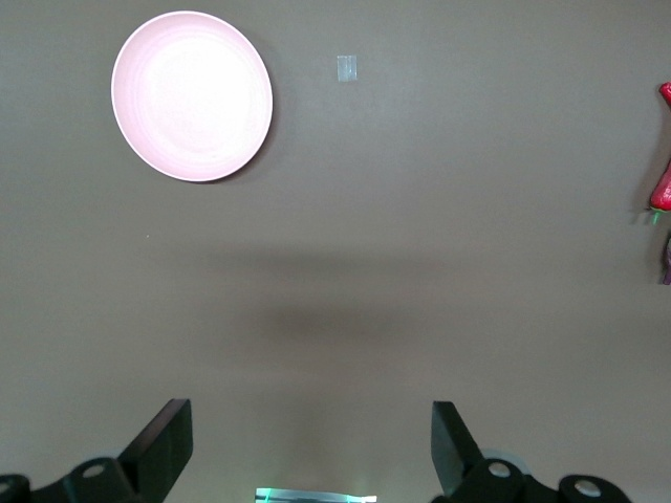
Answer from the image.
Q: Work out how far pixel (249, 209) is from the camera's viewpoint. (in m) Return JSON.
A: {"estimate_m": 0.549}
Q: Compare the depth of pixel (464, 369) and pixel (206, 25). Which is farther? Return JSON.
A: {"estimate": "pixel (464, 369)"}
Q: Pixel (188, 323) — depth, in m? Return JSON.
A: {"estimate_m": 0.590}
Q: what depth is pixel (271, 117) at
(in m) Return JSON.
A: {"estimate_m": 0.521}
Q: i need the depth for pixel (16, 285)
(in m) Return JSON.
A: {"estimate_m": 0.578}
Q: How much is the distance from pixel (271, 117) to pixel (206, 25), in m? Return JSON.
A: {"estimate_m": 0.128}
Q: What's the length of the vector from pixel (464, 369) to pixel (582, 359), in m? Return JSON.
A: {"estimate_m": 0.175}
